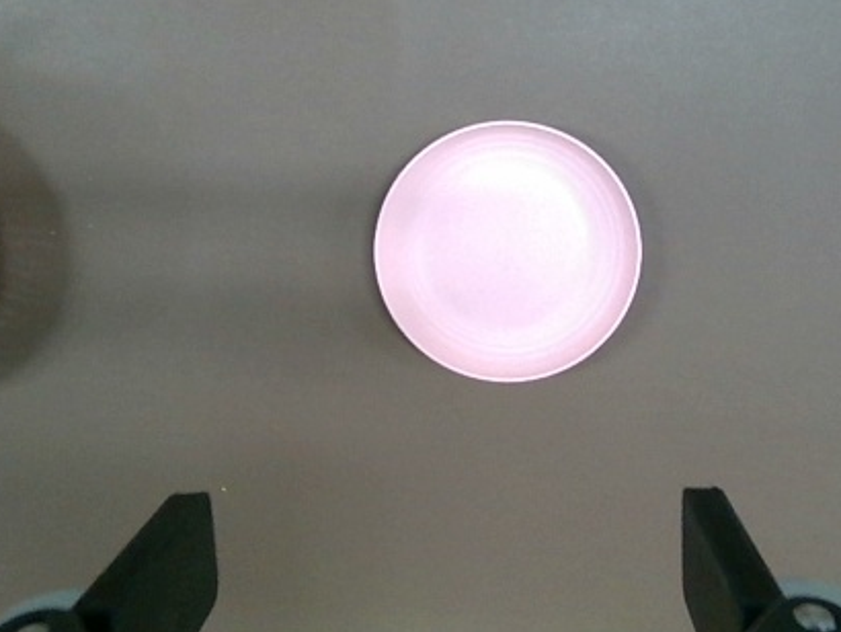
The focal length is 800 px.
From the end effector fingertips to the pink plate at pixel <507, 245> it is 44 cm.
